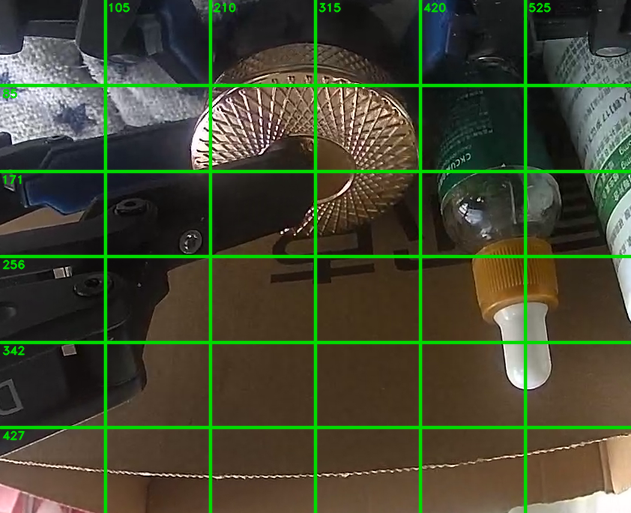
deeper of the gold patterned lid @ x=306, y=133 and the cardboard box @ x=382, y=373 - The cardboard box
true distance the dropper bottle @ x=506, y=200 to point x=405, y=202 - 42 mm
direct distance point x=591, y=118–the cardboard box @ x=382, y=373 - 84 mm
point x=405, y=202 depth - 170 mm
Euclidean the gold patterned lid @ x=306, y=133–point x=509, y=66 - 69 mm
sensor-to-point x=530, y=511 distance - 846 mm
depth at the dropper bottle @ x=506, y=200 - 133 mm
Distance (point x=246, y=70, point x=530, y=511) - 956 mm
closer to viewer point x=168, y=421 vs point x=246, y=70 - Point x=246, y=70
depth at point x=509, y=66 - 148 mm
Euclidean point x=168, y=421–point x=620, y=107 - 142 mm
